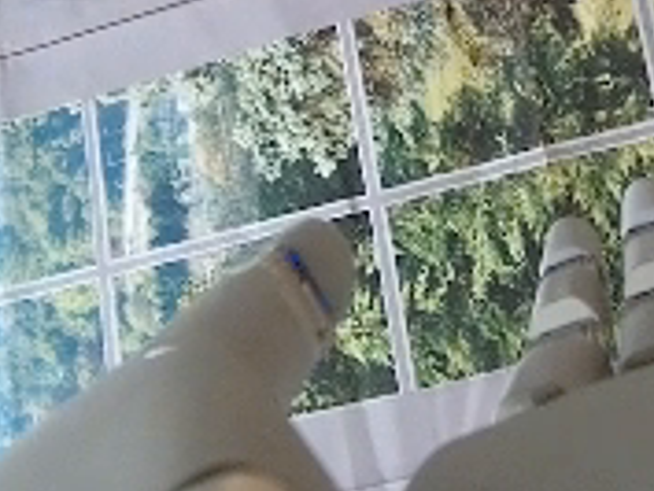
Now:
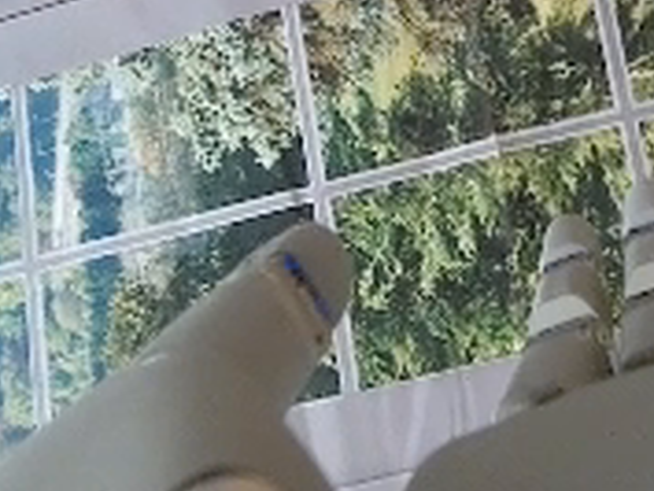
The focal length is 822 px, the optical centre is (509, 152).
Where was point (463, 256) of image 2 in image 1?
[513, 261]
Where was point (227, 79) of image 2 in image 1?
[285, 93]
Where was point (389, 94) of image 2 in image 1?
[441, 106]
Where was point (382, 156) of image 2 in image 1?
[435, 166]
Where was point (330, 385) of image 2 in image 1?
[380, 383]
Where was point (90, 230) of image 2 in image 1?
[159, 237]
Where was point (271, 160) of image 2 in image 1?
[329, 170]
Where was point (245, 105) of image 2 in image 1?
[303, 117]
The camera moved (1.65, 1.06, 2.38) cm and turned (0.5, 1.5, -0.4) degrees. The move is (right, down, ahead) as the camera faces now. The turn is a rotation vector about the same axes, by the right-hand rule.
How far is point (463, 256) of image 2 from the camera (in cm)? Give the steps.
In image 1: (513, 261)
Lens distortion: small, but non-square pixels can throw off triangulation
Depth by eye: about 50.7 cm
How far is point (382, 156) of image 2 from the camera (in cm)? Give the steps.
In image 1: (435, 166)
Lens distortion: small
With the camera's turn undone = (435, 166) rotated by (-0.5, -1.5, 0.4) degrees = (413, 173)
Shift in x = 413 - 382 = 31 px
Pixels from centre = 413 - 509 = -96 px
Depth = (focal length * move right - pixels from centre * move ahead) / shift = (822 * 1.65 - (-96) * 2.38) / 31 = (1356.3 - (-228.48)) / 31 = 1584.78 / 31 = 51.1 cm
